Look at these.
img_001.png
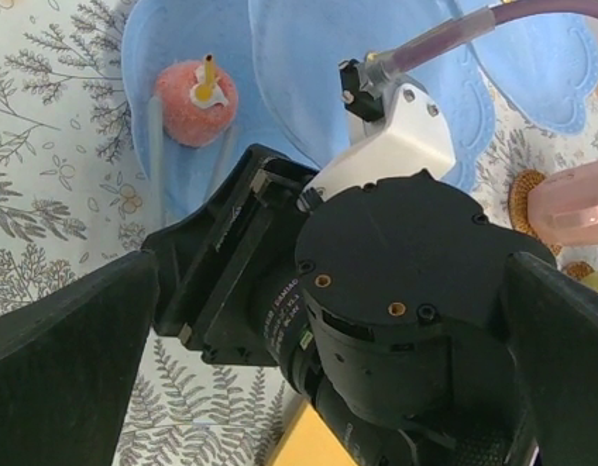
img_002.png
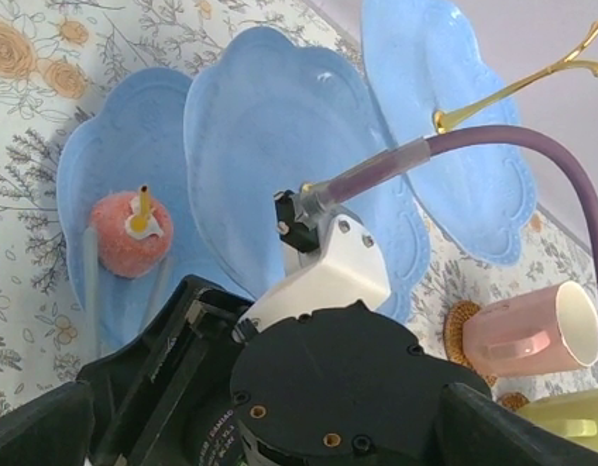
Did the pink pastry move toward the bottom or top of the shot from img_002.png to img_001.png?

top

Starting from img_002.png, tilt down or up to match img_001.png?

down

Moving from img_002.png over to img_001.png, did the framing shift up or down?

down

